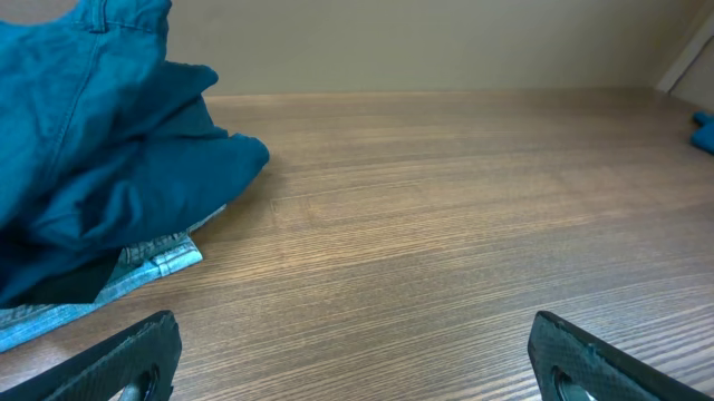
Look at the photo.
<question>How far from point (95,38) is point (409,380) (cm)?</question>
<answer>33.3</answer>
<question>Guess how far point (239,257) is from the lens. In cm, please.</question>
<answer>31.3</answer>
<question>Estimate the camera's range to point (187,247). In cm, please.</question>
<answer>29.8</answer>
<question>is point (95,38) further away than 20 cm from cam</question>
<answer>Yes.</answer>
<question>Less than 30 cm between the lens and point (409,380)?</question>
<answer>Yes.</answer>
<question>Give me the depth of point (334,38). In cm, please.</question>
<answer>57.0</answer>
